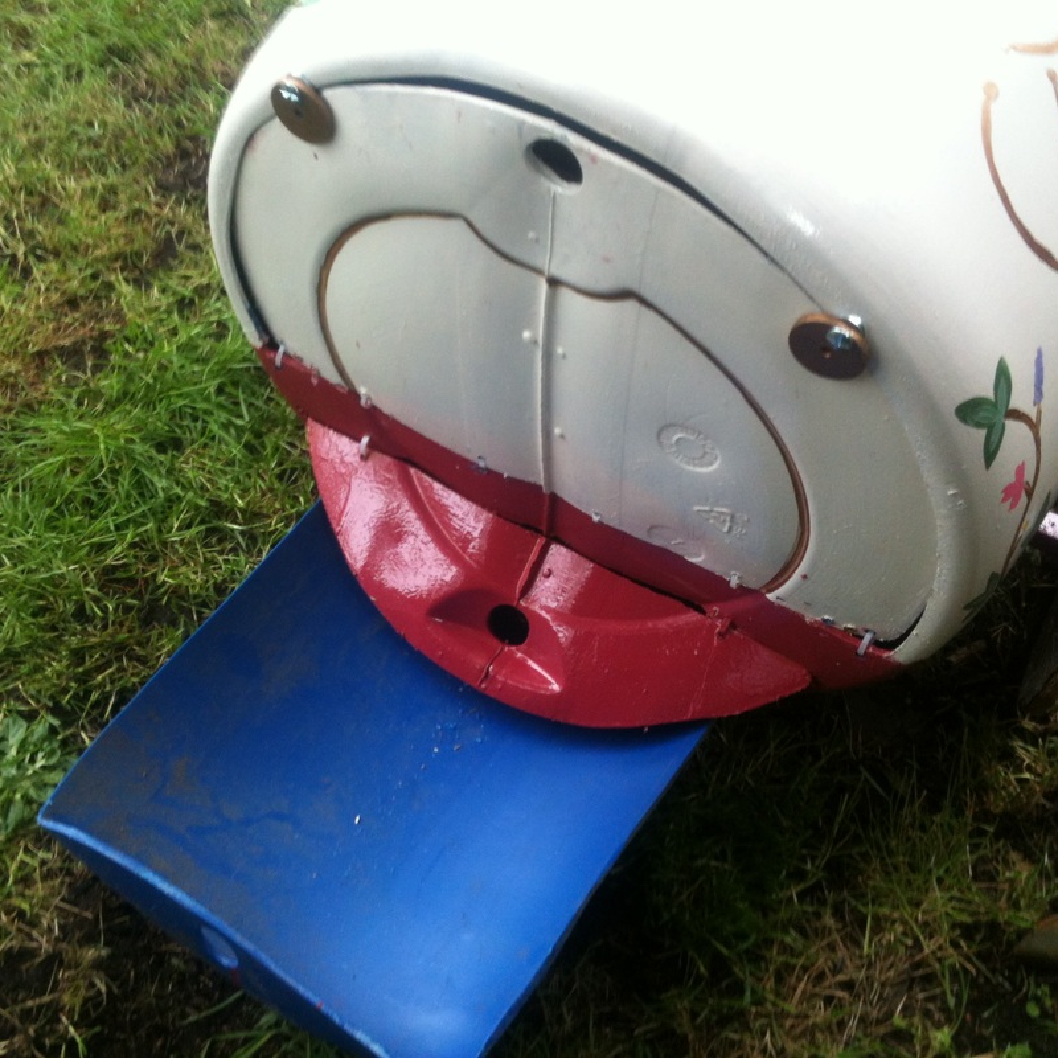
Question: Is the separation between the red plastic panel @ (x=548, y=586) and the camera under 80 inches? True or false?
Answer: True

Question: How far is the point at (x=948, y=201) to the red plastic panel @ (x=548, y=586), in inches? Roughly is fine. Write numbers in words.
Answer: Seventeen inches

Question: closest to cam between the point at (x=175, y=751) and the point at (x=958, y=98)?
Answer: The point at (x=958, y=98)

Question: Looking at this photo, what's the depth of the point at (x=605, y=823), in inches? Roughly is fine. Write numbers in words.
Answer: Forty-two inches

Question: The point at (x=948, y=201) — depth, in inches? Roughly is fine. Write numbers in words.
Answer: Twenty-nine inches

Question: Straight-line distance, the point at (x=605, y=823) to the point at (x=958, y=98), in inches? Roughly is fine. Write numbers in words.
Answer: Twenty inches

